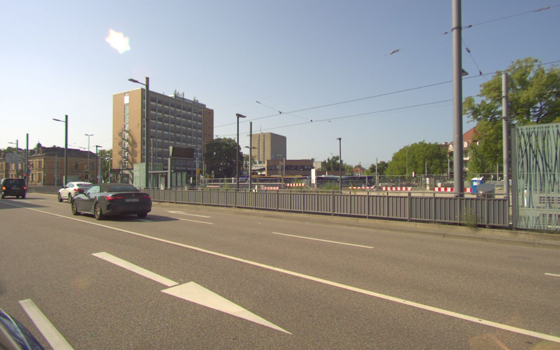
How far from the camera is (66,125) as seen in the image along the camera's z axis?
118ft

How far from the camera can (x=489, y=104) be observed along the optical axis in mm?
58182

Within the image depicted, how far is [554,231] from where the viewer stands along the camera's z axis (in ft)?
26.8

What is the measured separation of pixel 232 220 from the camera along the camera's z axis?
12.7m

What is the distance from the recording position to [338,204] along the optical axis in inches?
471

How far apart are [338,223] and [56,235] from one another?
28.3ft

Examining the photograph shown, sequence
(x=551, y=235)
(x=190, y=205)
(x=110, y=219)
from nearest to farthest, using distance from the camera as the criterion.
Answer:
(x=551, y=235) → (x=110, y=219) → (x=190, y=205)

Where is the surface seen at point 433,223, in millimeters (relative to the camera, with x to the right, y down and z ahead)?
(4660, 1422, 9814)

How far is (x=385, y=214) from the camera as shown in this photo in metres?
10.7

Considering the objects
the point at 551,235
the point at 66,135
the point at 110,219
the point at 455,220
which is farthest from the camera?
the point at 66,135

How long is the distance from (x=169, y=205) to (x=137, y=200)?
8612 mm

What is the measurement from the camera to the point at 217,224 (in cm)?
1114

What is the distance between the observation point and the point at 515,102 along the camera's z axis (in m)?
51.0

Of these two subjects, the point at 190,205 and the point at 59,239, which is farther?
the point at 190,205

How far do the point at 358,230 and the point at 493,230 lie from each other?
3.62 metres

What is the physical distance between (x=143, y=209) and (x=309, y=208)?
6264mm

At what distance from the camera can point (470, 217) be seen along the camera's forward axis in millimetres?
9066

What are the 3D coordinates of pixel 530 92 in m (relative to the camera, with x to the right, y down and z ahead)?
(36.28, -11.68, 47.09)

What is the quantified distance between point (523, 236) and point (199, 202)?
1445 centimetres

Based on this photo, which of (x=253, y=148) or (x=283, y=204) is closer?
(x=283, y=204)

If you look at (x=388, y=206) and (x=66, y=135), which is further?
(x=66, y=135)

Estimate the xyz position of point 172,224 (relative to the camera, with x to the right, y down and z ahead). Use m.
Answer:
(-3.75, 1.68, 11.03)

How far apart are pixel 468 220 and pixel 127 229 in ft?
32.9
